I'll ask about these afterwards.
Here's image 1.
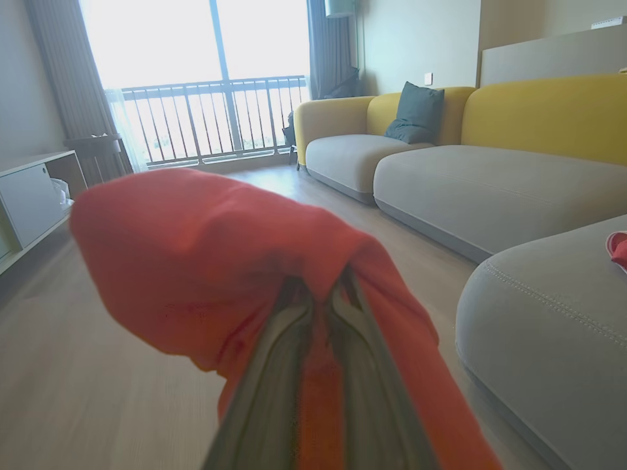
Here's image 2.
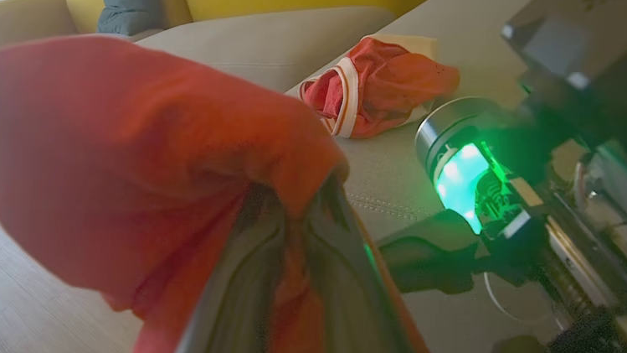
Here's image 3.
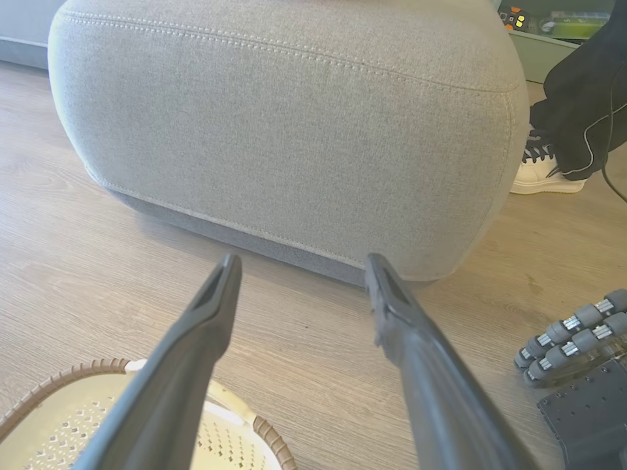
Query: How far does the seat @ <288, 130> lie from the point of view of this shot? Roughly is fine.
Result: 0.3 m
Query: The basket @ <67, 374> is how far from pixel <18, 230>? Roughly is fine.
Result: 0.4 m
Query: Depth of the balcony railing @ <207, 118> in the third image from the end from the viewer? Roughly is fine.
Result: 3.4 m
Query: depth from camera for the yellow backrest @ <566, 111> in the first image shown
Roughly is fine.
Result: 1.2 m
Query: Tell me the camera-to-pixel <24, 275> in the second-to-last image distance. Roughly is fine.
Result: 1.0 m
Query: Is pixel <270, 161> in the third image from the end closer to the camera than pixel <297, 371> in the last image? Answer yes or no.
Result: no
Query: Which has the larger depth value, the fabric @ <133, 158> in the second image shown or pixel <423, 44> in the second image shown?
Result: pixel <423, 44> in the second image shown
